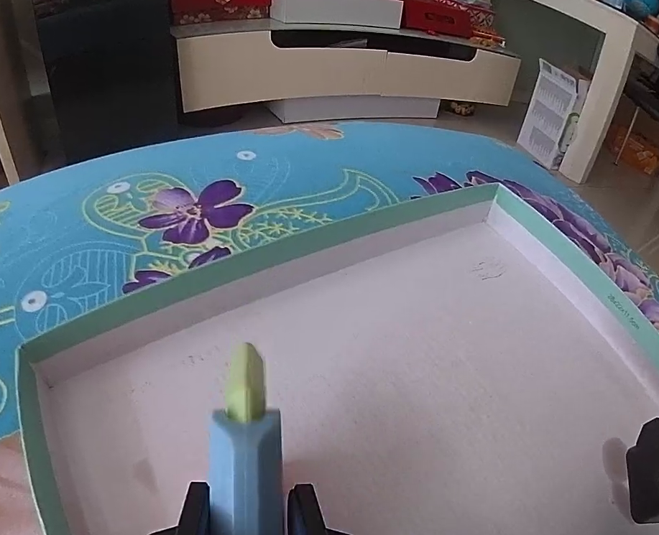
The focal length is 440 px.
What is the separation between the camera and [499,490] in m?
0.15

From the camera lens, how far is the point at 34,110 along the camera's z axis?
1094 millimetres

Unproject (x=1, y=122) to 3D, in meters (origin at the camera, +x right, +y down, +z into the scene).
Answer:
(-0.605, -0.335, 0.663)

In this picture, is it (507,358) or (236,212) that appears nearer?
(507,358)

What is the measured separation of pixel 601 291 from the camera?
9.13 inches

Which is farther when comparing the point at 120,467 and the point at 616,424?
the point at 616,424

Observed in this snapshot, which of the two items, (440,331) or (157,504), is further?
(440,331)

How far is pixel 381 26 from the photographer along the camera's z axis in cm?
131.2

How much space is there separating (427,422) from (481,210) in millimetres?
162

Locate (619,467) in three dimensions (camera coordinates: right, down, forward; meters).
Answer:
(0.150, 0.084, 0.169)

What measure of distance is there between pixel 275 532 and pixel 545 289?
22.6 centimetres

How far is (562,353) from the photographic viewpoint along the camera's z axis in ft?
0.71

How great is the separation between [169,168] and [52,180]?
9.1 cm

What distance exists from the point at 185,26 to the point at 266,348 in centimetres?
123.8

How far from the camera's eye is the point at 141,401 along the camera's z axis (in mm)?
164

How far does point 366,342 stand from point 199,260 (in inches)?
3.89

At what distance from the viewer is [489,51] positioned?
1.48 meters

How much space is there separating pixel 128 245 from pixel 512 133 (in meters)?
1.86

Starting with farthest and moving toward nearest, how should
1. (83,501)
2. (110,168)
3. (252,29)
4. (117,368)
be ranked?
(252,29)
(110,168)
(117,368)
(83,501)

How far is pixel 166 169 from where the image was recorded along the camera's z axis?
0.29 metres

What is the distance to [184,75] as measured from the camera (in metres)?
1.09

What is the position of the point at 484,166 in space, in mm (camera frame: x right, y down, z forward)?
(135, -92, 363)

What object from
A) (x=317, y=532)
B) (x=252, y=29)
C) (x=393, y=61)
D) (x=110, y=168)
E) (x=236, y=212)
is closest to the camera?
(x=317, y=532)
